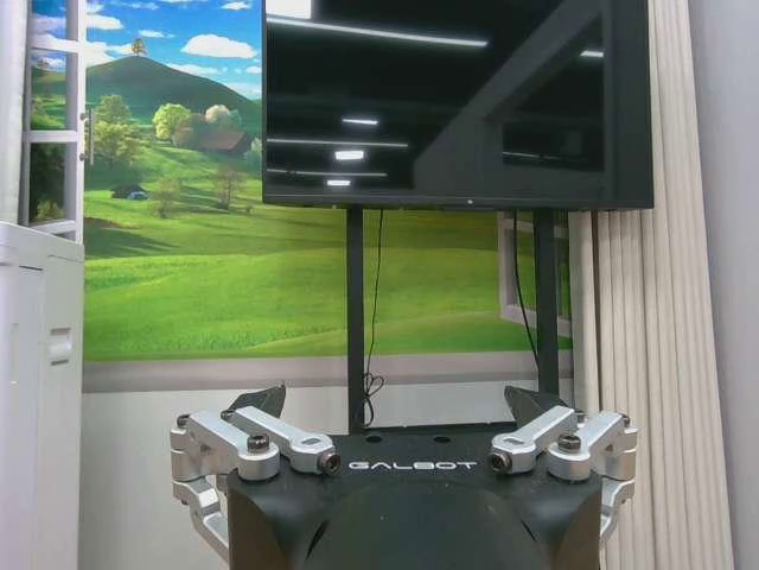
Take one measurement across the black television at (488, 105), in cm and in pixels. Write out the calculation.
Physical span ≈ 94.3 cm
Edge pixels: (265, 105), (649, 105)
Apparent span = 649 − 265 = 384 px
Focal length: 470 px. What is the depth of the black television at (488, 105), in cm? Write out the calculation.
Distance = focal length × physical span / apparent span = 470 × 94.3 / 384 = 115.4 cm
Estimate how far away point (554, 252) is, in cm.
124.3
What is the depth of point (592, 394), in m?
1.217
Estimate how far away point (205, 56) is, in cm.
130.9
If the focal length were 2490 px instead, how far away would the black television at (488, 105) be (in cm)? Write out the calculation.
Distance = focal length × physical span / apparent span = 2490 × 94.3 / 384 = 611.5 cm
